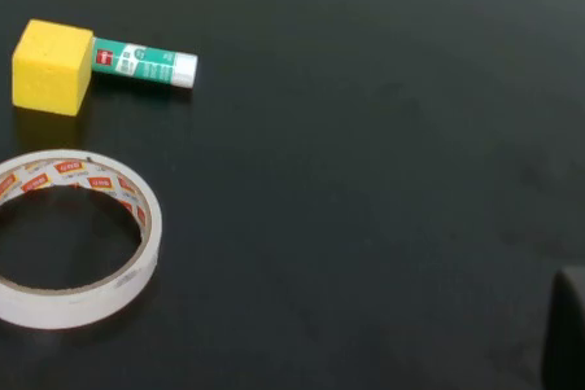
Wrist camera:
Distance of the yellow cube from the lens? (in cm) Answer: 43.7 centimeters.
i need the depth for the tape roll
(in cm) Answer: 34.5 centimeters.
Could a parallel gripper set to 11 centimeters close around the yellow cube? Answer yes or no. Answer: Yes.
